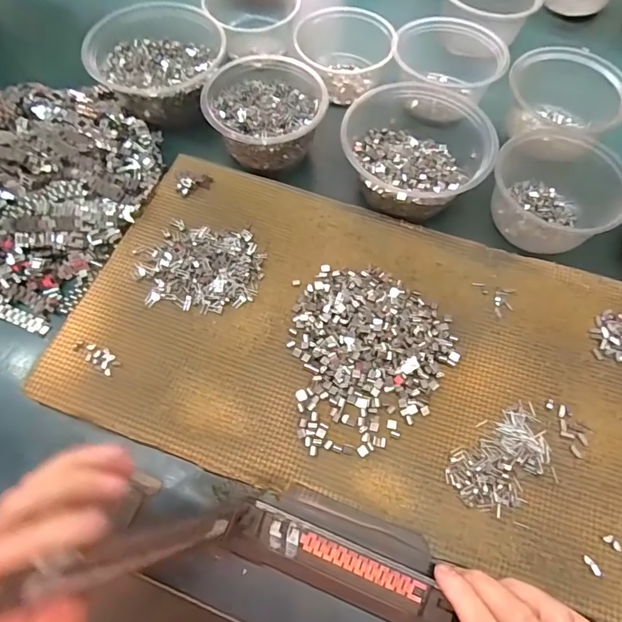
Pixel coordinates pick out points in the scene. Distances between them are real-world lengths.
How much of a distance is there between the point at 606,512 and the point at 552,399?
0.275 feet

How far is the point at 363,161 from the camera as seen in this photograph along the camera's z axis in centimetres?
41.0

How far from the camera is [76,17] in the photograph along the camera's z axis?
58.9 centimetres

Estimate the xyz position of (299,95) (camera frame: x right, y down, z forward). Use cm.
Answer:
(-1.1, -21.2, 43.9)

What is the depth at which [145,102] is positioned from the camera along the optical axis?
17.00 inches

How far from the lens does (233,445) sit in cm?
31.8

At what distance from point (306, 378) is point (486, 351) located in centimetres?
14.9

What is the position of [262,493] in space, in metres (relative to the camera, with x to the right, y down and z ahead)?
(-0.035, 0.131, 0.310)

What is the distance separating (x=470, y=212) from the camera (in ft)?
1.394

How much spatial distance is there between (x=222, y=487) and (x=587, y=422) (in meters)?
0.279

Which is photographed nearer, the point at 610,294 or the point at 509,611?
the point at 509,611

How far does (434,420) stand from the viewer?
0.328 meters

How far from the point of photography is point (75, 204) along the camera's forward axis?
388mm

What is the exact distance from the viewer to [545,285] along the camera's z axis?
379mm

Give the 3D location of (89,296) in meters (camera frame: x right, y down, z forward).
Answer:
(-0.189, -0.012, 0.378)

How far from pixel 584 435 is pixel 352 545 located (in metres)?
0.193

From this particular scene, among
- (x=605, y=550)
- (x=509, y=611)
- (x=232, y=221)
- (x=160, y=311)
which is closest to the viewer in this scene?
(x=509, y=611)

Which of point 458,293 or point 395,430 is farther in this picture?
point 458,293

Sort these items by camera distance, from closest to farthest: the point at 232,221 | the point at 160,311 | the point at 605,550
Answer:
the point at 605,550
the point at 160,311
the point at 232,221

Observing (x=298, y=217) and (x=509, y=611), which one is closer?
(x=509, y=611)

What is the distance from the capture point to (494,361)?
0.350 metres

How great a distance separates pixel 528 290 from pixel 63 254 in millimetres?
405

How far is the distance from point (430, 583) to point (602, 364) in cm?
22.0
